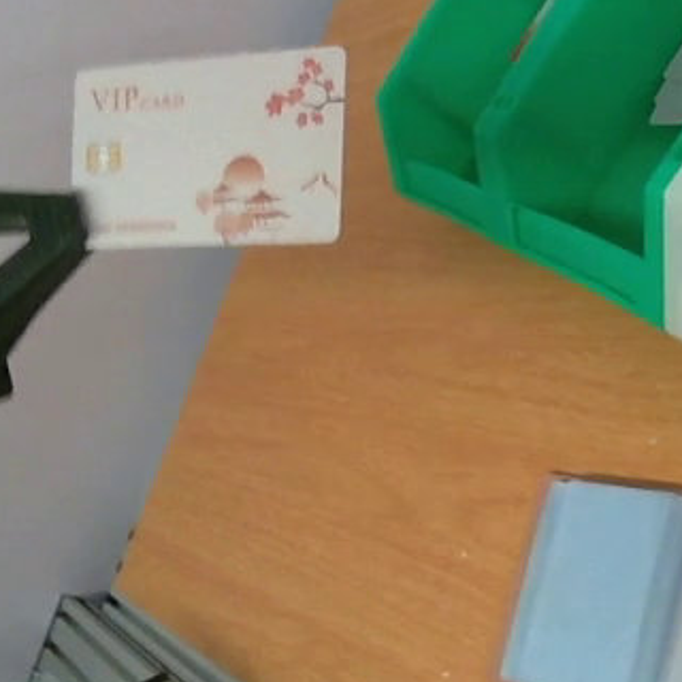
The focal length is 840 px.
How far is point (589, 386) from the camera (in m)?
0.412
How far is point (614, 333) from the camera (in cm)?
41.1
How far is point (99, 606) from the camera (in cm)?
76.0
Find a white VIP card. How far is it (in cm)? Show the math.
Position in the image: (201, 152)
Endpoints: (207, 59), (211, 244)
Apparent size = sqrt((211 - 207)^2 + (244 - 59)^2) = 185 px
True size: about 5.3 cm
Depth = focal length * true size / apparent size = 840 * 5.3 / 185 = 24.1 cm
